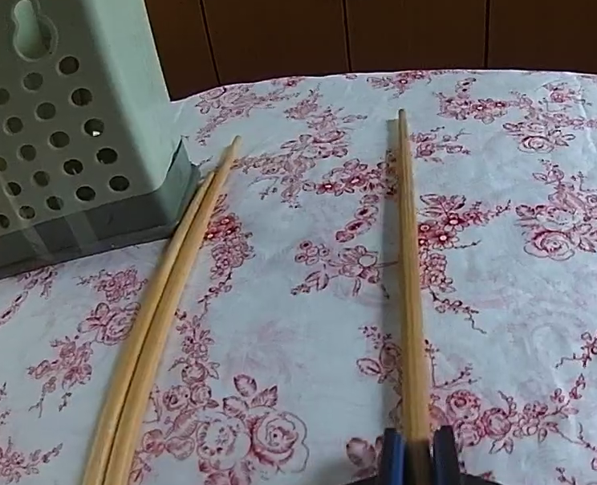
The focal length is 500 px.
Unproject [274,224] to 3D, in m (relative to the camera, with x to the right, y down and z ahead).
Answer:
(-0.010, -0.008, 0.211)

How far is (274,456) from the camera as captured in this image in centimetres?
12.9

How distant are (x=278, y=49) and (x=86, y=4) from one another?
125.5 centimetres

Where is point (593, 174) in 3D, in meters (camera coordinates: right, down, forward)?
(0.135, -0.037, 0.201)

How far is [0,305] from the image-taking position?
0.712 feet

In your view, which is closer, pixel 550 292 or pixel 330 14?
pixel 550 292

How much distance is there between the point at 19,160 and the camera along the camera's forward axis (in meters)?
0.194

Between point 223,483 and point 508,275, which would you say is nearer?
point 223,483

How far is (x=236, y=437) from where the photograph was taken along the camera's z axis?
0.137 metres

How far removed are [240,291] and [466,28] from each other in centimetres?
128.6

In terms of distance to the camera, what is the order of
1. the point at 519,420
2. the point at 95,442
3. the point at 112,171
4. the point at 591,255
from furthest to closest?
the point at 112,171, the point at 591,255, the point at 95,442, the point at 519,420

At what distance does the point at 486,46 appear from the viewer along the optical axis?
1.238m

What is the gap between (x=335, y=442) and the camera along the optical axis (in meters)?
0.129

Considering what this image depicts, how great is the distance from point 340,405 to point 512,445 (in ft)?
0.166

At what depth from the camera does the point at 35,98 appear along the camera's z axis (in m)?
0.175

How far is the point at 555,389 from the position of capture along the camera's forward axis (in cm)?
12.5

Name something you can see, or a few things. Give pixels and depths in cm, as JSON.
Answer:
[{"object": "utensil holder", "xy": [34, 122], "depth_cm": 18.2}]

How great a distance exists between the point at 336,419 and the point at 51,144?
0.161 meters
